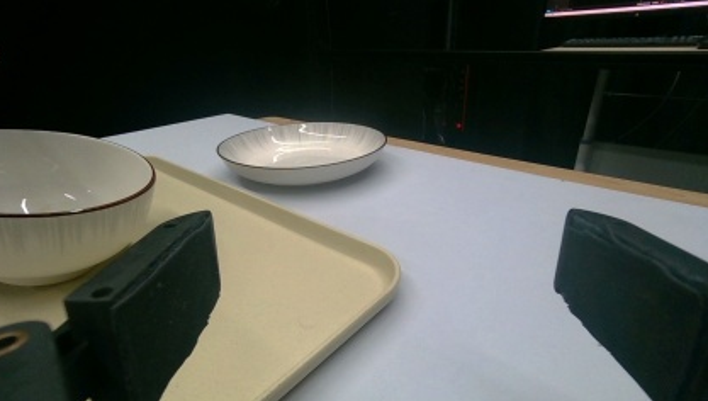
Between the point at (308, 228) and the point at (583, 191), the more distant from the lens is the point at (583, 191).
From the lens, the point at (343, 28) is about 1419 mm away.
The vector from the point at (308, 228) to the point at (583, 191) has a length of 256 mm.
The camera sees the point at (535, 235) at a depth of 267 mm.
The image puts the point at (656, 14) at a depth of 1253 mm.
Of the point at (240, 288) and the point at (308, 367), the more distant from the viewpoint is the point at (240, 288).
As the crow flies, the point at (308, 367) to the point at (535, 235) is 195 mm.
